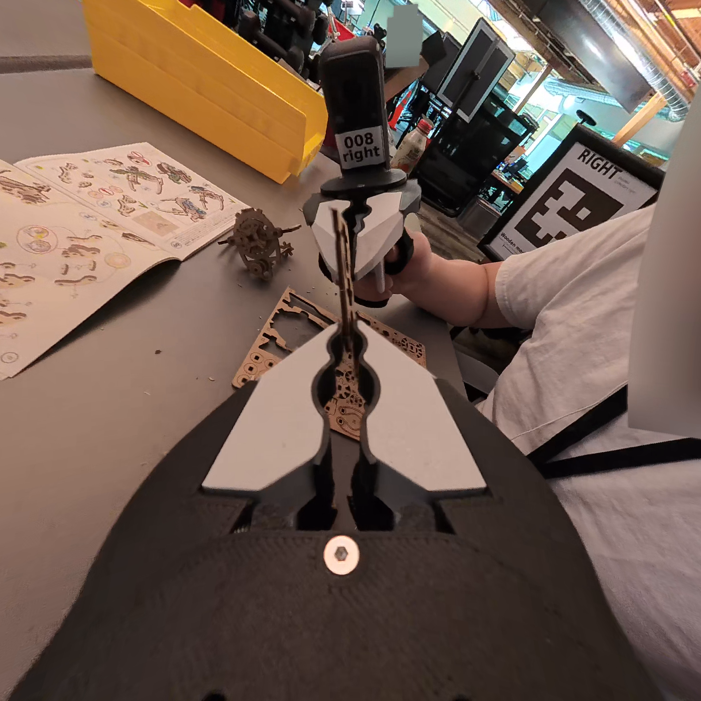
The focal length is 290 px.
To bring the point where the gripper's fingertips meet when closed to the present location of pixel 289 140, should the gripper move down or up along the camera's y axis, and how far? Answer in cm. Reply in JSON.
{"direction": "up", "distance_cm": 27.8}

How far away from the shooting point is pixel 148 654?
4.0cm

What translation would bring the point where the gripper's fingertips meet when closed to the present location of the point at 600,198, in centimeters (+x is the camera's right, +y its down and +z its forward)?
(52.5, -30.5, 46.6)

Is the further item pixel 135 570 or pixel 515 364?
pixel 515 364

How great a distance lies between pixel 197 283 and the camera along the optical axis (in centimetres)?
25.7

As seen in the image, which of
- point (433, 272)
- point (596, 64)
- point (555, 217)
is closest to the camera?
point (433, 272)

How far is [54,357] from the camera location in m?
0.170

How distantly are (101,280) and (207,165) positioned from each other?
0.891 ft

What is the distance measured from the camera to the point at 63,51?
385 millimetres

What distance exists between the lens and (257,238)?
0.273 meters

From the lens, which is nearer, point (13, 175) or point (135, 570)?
point (135, 570)

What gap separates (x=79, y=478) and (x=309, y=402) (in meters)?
0.141

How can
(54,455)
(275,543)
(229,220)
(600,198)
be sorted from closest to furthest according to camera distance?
(275,543) → (54,455) → (229,220) → (600,198)

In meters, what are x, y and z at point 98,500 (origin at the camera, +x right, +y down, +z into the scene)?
(-0.122, 0.073, 0.142)

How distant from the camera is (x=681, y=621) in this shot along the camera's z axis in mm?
206

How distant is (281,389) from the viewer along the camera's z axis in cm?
9.2

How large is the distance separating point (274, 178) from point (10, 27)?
1.093ft

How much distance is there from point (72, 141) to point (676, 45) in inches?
294.52

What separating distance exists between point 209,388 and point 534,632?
0.205 meters

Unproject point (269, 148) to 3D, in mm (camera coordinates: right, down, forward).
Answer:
(-117, -290, 422)

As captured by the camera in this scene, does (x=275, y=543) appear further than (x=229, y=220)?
No

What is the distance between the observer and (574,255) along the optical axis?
0.368m

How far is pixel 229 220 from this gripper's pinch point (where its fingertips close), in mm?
262

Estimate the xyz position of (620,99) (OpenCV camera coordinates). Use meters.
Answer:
(4.494, -4.173, 4.889)

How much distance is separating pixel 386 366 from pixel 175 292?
0.213m

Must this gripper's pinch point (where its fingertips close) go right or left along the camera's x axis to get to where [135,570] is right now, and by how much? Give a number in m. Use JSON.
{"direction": "left", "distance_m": 0.037}

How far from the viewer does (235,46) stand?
49.4 cm
